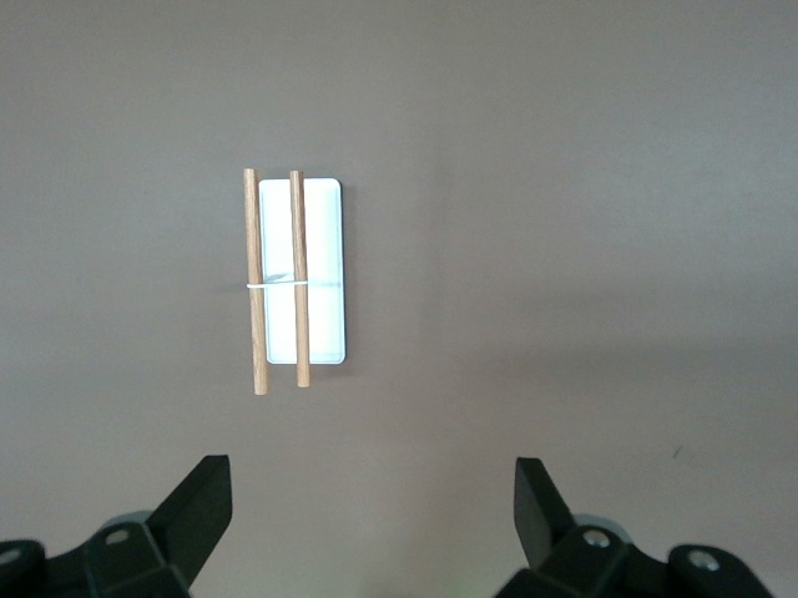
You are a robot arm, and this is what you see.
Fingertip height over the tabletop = 18.7 in
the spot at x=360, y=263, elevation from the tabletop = 0.0 in
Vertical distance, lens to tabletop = 24.8 in
